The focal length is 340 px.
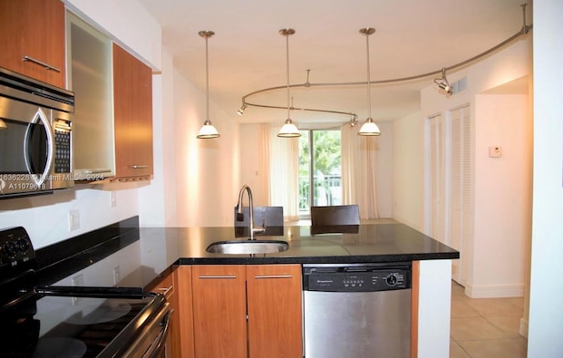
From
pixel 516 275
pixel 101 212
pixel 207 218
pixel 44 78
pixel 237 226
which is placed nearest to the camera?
pixel 44 78

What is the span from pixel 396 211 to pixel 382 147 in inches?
65.0

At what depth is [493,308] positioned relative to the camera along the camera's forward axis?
3.38 m

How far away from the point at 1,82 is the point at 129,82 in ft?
3.33

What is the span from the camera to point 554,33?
1.69m

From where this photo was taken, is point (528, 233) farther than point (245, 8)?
Yes

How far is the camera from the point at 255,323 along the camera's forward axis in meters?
1.88

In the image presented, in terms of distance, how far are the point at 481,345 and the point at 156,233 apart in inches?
106

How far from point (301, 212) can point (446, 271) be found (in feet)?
23.5

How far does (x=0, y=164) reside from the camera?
1056 millimetres

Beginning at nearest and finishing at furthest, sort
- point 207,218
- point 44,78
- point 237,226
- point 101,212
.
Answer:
point 44,78, point 101,212, point 237,226, point 207,218

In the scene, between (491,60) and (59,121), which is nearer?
(59,121)

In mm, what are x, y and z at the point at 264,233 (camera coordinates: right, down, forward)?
(-127, 401, 2516)

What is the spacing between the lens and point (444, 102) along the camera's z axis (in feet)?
14.0

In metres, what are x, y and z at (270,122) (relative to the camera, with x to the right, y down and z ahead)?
(-0.27, -1.41, 8.56)

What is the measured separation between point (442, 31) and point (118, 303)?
2989 millimetres

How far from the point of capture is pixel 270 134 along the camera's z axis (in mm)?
8503

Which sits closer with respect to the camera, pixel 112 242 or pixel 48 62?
pixel 48 62

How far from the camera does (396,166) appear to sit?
27.4 ft

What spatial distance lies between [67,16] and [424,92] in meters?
4.50

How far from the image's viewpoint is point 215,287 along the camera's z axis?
1.88 metres

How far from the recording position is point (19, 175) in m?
1.12

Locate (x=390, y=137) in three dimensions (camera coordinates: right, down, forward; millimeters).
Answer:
(2751, -1055, 8656)
